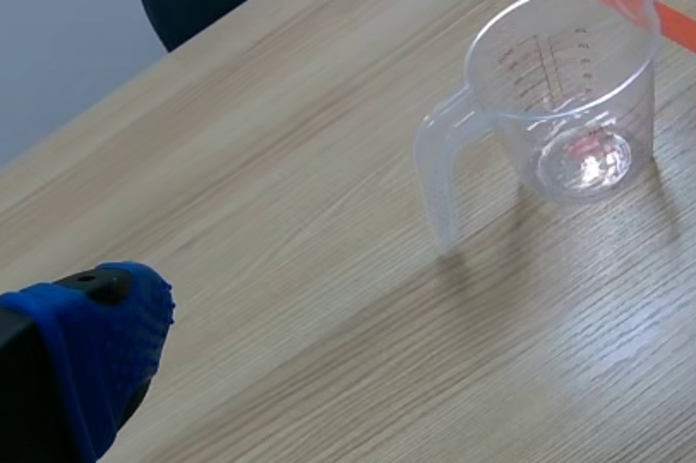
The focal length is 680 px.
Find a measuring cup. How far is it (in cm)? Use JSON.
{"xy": [559, 67], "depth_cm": 37.1}
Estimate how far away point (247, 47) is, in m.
0.597
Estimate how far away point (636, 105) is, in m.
0.311
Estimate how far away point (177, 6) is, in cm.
64.7
